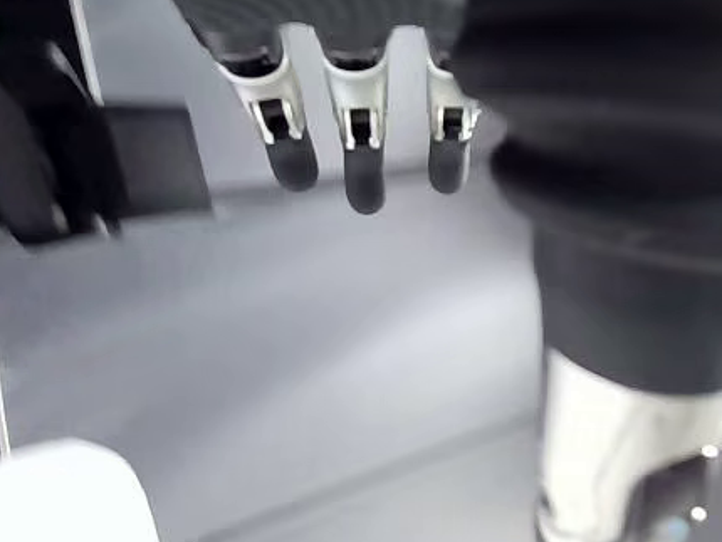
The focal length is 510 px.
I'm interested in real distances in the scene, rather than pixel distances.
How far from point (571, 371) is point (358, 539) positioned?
124.6 centimetres

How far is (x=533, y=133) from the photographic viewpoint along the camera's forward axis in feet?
0.209

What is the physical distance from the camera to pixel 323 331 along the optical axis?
4.189ft

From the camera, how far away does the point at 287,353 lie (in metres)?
1.235

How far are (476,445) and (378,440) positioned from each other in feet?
0.900

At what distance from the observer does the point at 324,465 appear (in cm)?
119.7

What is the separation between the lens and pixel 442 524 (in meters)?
1.245

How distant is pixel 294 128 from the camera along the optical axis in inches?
6.66

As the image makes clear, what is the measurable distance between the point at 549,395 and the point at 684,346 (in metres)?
0.038

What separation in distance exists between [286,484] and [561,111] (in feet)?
4.020

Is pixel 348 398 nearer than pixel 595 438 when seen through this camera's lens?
No

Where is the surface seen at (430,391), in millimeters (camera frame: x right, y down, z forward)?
(185, 319, 1321)

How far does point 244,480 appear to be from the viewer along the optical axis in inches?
44.72

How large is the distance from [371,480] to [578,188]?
1266 millimetres

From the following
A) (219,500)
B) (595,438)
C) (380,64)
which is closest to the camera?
(595,438)

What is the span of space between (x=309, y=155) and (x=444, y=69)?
6.2cm

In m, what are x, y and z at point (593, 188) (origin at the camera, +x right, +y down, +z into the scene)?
(0.029, -0.010, 0.061)

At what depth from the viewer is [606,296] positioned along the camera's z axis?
6.8cm

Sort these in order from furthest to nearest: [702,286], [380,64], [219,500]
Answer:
[219,500]
[380,64]
[702,286]

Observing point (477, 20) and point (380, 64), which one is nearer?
point (477, 20)

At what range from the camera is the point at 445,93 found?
158mm

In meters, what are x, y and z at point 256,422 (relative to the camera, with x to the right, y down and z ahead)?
(-0.233, 0.341, 1.172)
